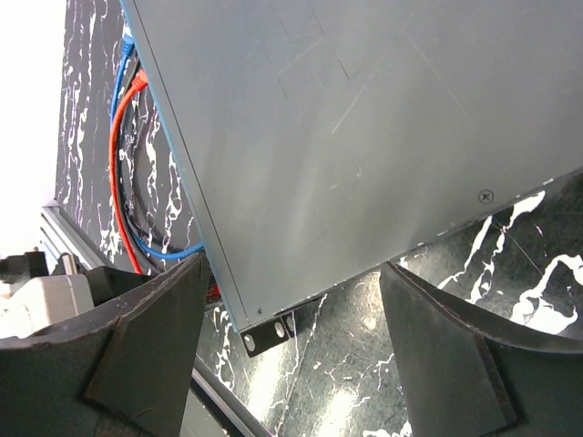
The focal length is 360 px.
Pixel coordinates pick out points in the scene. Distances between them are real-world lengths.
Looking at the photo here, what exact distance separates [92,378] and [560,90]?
6.47 inches

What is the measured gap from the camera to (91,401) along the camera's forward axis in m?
0.066

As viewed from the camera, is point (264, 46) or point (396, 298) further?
point (264, 46)

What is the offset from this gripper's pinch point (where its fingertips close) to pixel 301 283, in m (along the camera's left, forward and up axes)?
(-0.006, 0.062, -0.017)

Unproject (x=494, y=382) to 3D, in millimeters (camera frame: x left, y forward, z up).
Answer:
(-35, 63, -29)

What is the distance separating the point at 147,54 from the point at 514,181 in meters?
0.306

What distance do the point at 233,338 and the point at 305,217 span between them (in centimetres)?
17.4

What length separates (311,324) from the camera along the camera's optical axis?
265 millimetres

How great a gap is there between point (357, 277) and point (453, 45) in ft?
0.386

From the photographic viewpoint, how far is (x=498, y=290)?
7.16 inches

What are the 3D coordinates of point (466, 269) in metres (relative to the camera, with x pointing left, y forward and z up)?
(-0.092, 0.191, -0.025)

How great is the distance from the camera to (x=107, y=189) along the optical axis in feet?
1.593

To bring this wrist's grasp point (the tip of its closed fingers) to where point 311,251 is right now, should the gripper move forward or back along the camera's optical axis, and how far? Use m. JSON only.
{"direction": "forward", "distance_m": 0.056}

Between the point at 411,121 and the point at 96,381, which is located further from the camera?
the point at 411,121

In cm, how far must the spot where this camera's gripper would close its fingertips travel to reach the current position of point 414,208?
6.4

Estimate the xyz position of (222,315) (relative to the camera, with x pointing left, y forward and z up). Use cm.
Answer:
(6.8, 33.5, -8.8)

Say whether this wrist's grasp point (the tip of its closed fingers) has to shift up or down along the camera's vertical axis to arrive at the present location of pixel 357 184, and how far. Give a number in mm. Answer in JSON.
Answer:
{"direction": "up", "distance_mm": 39}

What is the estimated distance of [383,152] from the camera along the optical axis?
17.2 cm

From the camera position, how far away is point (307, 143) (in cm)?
20.2

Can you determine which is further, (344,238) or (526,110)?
(344,238)

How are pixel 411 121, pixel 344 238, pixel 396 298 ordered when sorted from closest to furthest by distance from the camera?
pixel 396 298, pixel 411 121, pixel 344 238

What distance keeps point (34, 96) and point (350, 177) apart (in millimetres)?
659

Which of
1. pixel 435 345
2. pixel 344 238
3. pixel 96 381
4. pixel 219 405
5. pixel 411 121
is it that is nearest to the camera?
pixel 96 381

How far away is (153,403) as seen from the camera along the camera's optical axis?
9.3 cm

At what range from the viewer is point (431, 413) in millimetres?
92

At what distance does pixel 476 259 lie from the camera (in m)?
0.188

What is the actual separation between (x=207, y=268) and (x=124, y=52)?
0.384 metres
